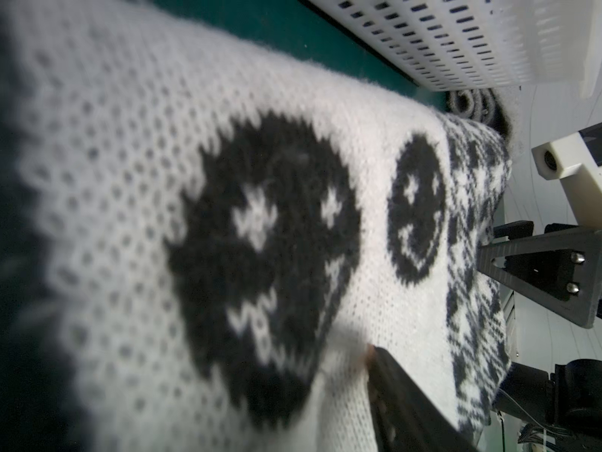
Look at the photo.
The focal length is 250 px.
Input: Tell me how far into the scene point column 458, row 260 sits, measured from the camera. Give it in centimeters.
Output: Roughly 16.8 cm.
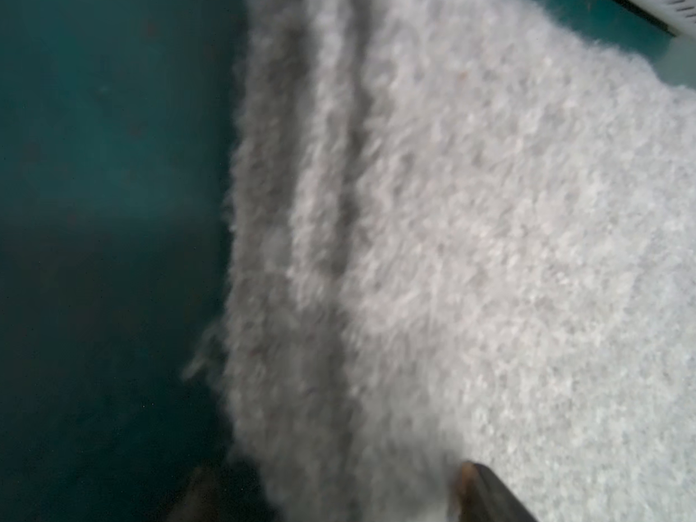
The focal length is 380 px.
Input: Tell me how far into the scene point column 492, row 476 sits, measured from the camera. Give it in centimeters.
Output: Roughly 8.6 cm.
